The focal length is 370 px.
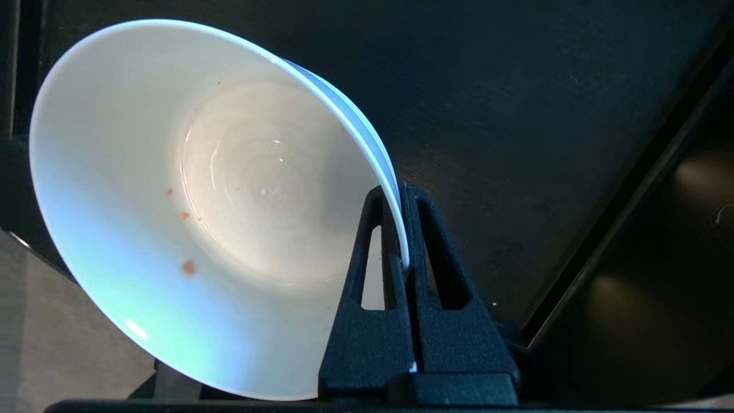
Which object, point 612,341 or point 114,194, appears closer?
point 114,194

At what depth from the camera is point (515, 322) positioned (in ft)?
0.810

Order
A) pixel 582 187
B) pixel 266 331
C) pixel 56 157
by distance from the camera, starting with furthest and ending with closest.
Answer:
pixel 582 187
pixel 266 331
pixel 56 157

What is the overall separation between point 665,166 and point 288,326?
0.222 m

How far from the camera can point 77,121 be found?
0.376 ft

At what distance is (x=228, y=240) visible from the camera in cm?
16.3

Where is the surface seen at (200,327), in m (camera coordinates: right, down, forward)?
(-0.067, 0.047, 0.146)

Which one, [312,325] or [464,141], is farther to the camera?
[464,141]

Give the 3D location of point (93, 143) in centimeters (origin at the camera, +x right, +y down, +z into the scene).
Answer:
(-9.3, -2.3, 12.3)

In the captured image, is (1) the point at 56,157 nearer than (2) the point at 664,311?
Yes

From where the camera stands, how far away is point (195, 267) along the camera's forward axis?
15.7cm

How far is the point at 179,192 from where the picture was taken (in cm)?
15.5

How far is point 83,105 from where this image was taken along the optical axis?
11.2cm

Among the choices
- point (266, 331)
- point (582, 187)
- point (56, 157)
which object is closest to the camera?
point (56, 157)

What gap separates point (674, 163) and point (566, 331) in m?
0.121

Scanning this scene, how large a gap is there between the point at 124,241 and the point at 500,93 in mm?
195

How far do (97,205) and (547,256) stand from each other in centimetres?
23.3

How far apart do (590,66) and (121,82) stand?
215 mm

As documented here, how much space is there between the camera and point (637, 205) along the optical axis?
215 millimetres

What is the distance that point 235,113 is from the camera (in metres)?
0.144

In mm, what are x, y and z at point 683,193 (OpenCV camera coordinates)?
(182, -10, 211)

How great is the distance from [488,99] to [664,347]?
0.659ft

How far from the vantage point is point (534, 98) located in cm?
20.3
